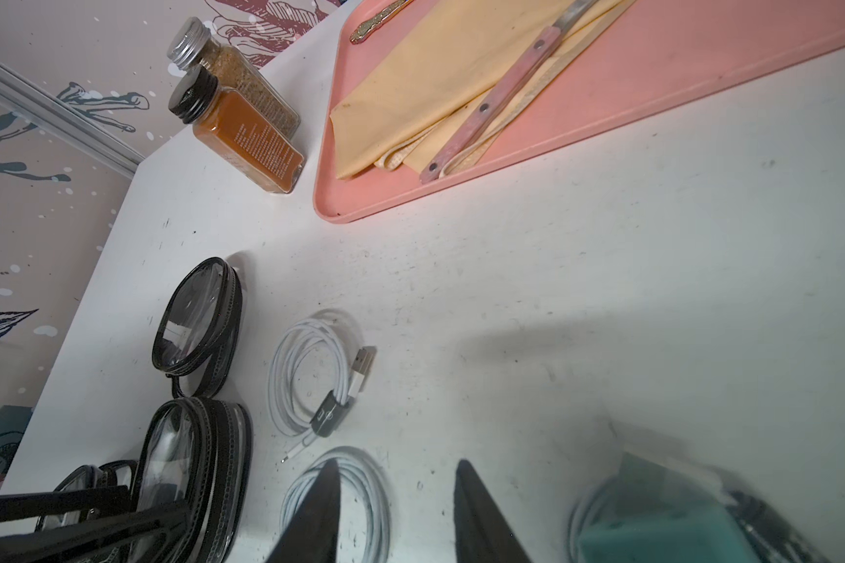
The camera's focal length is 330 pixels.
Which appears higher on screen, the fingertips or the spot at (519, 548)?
The fingertips
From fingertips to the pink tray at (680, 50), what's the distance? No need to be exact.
23 cm
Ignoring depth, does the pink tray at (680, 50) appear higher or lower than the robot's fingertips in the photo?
Higher
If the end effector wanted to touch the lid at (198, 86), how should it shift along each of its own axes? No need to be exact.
Left: 15 cm; up: 11 cm; forward: 22 cm
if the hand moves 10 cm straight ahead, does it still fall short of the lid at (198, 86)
Yep
